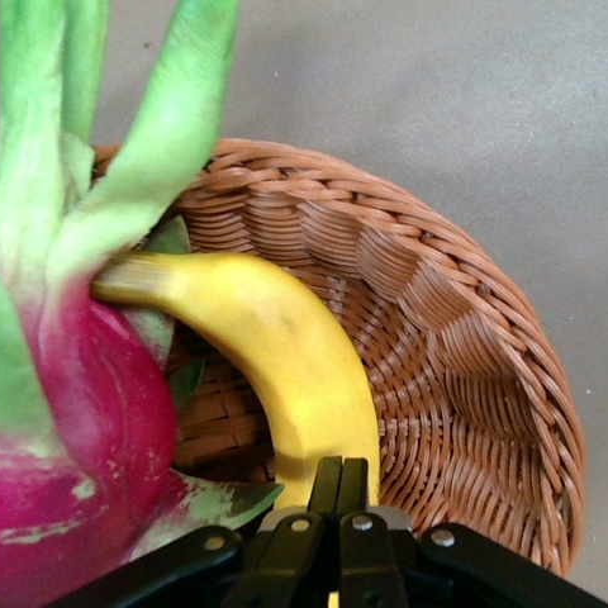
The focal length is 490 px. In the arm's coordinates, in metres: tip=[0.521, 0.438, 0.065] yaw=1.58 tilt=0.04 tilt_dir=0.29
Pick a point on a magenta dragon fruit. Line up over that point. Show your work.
Magenta dragon fruit: at (55, 419)
Spot straight below the gripper: (349, 413)
Offset right in the image ≈ -0.060 m
Offset up in the image ≈ 0.045 m
Image right, in the arm's axes = (cos(yaw), sin(yaw)) = (cos(1.58), sin(1.58)) = (-0.009, 1.000)
Image up, in the arm's axes = (-sin(yaw), cos(yaw)) = (-1.000, -0.009)
Move = offset right · image right + offset up · image up = -0.060 · (-0.009, 1.000) + 0.045 · (-1.000, -0.009) = (-0.044, -0.060) m
Goal = tip + move = (0.521, 0.438) + (-0.044, -0.060) = (0.477, 0.378) m
Distance to move = √((-0.044)² + (-0.060)²) = 0.074 m
Lined up to begin with (within 0.02 m)? 0.074 ≥ 0.02, so no
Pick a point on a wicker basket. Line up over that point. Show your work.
Wicker basket: at (474, 367)
Spot straight below the gripper: (349, 413)
Offset right in the image ≈ 0.049 m
Offset up in the image ≈ 0.032 m
Image right, in the arm's axes = (cos(yaw), sin(yaw)) = (cos(1.58), sin(1.58)) = (-0.009, 1.000)
Image up, in the arm's axes = (-sin(yaw), cos(yaw)) = (-1.000, -0.009)
Move = offset right · image right + offset up · image up = 0.049 · (-0.009, 1.000) + 0.032 · (-1.000, -0.009) = (-0.032, 0.049) m
Goal = tip + move = (0.521, 0.438) + (-0.032, 0.049) = (0.489, 0.487) m
Distance to move = √((-0.032)² + 0.049²) = 0.059 m
Lined up to begin with (within 0.02 m)? 0.059 ≥ 0.02, so no
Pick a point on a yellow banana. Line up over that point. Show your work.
Yellow banana: at (279, 350)
Spot straight below the gripper: (349, 413)
Offset right in the image ≈ -0.017 m
Offset up in the image ≈ 0.050 m
Image right, in the arm's axes = (cos(yaw), sin(yaw)) = (cos(1.58), sin(1.58)) = (-0.009, 1.000)
Image up, in the arm's axes = (-sin(yaw), cos(yaw)) = (-1.000, -0.009)
Move = offset right · image right + offset up · image up = -0.017 · (-0.009, 1.000) + 0.050 · (-1.000, -0.009) = (-0.050, -0.017) m
Goal = tip + move = (0.521, 0.438) + (-0.050, -0.017) = (0.471, 0.421) m
Distance to move = √((-0.050)² + (-0.017)²) = 0.053 m
Lined up to begin with (within 0.02 m)? 0.053 ≥ 0.02, so no
